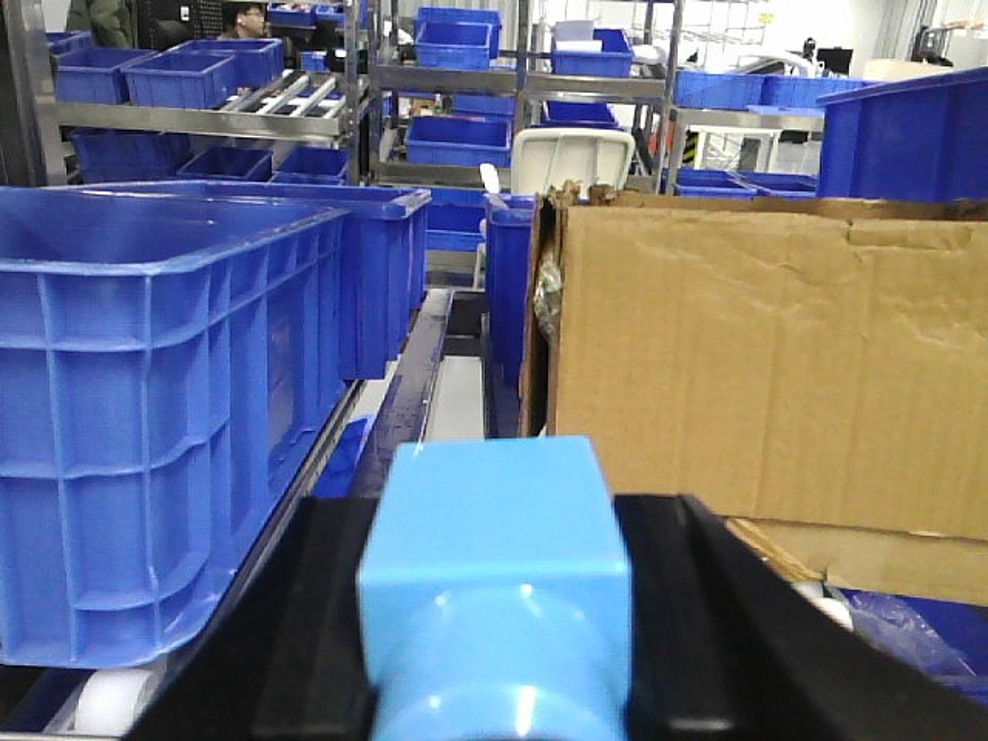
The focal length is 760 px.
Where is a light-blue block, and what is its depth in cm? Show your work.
Pixel: (496, 575)
Edge pixels: (358, 588), (630, 588)
Apparent span = 630 − 358 = 272 px
Real span ≈ 2.9 cm
Depth = focal length × real span ÷ apparent span = 760 × 2.9 ÷ 272 = 8.1 cm
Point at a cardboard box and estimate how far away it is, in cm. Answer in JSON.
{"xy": [769, 358], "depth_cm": 38.1}
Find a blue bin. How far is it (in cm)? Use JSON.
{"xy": [162, 408], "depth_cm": 29.9}
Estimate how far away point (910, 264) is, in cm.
36.4
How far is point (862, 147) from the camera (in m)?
0.977
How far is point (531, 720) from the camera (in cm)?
7.0
